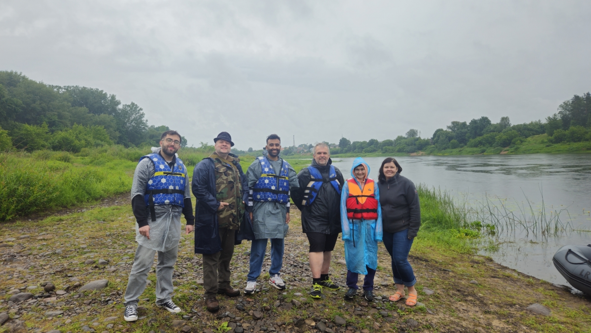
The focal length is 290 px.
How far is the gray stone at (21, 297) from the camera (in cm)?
356.6
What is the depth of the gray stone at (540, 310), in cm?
439.1
